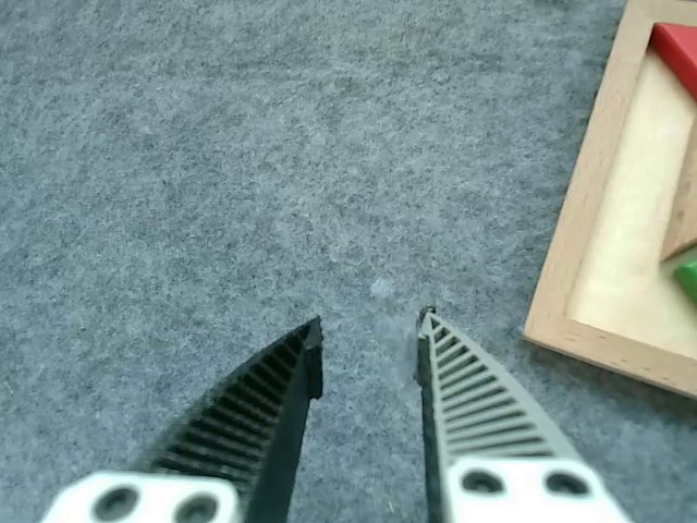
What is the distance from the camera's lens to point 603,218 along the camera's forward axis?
151 millimetres

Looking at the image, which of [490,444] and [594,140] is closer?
[490,444]

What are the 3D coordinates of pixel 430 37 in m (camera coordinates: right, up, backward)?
(0.032, 0.085, -0.188)

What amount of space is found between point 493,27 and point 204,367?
163 millimetres

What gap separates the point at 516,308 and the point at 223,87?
0.148m

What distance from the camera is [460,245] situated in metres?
0.164

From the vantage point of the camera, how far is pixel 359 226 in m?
0.176

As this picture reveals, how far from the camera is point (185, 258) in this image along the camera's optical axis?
193mm

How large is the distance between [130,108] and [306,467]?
0.560 ft

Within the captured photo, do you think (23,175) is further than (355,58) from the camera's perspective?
Yes

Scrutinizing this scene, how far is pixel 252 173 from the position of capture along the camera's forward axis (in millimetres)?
194

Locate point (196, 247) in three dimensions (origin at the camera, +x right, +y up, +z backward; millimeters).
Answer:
(-59, 5, -193)

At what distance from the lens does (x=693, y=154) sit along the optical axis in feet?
0.480

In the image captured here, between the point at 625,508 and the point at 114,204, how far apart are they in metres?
0.210

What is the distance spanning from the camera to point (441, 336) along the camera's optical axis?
120mm

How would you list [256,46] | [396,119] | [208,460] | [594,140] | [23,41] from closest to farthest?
[208,460], [594,140], [396,119], [256,46], [23,41]

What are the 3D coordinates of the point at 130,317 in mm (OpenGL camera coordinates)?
(-85, -22, -193)

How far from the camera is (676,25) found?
0.505 feet

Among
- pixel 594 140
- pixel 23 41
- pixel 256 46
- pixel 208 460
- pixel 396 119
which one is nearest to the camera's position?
pixel 208 460

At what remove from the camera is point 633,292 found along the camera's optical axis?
0.144 meters

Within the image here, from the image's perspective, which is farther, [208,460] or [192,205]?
[192,205]

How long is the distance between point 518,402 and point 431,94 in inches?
4.90

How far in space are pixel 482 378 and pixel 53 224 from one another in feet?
0.647
